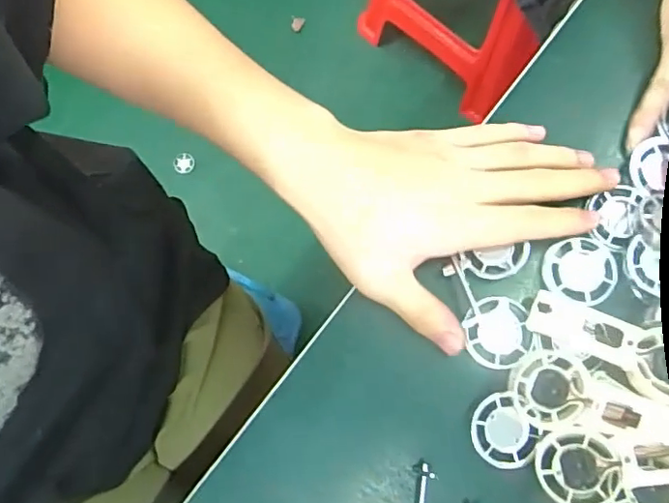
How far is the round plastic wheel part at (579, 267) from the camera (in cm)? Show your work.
Edge pixels: (541, 271), (618, 271)
True size ≈ 4.4 cm
Apparent size = 618 − 541 = 77 px
Focal length ≈ 570 px
Distance = focal length × true size ÷ apparent size = 570 × 4.4 ÷ 77 = 32.6 cm
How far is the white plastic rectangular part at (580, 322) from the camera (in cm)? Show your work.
Edge pixels: (529, 313), (637, 357)
True size ≈ 6.3 cm
Apparent size = √((637 − 529)² + (357 − 313)²) = 117 px
Distance = focal length × true size ÷ apparent size = 570 × 6.3 ÷ 117 = 30.7 cm
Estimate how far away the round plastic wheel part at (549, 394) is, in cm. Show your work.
Edge pixels: (508, 386), (587, 386)
True size ≈ 4.1 cm
Apparent size = 587 − 508 = 79 px
Distance = focal length × true size ÷ apparent size = 570 × 4.1 ÷ 79 = 29.6 cm
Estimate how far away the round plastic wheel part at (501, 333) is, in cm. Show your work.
Edge pixels: (497, 296), (497, 370)
True size ≈ 4.0 cm
Apparent size = 370 − 296 = 74 px
Distance = focal length × true size ÷ apparent size = 570 × 4.0 ÷ 74 = 30.8 cm
